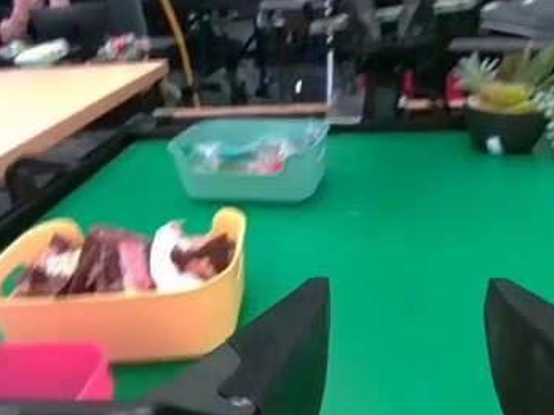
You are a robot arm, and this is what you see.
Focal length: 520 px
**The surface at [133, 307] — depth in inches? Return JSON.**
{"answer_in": 11.8}

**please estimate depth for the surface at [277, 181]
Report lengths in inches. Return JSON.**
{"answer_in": 20.0}

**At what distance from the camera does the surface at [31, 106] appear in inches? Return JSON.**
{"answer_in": 37.7}

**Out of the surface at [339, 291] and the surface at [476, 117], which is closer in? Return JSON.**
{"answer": "surface at [339, 291]"}

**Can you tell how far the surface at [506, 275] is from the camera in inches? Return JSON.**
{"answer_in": 14.8}

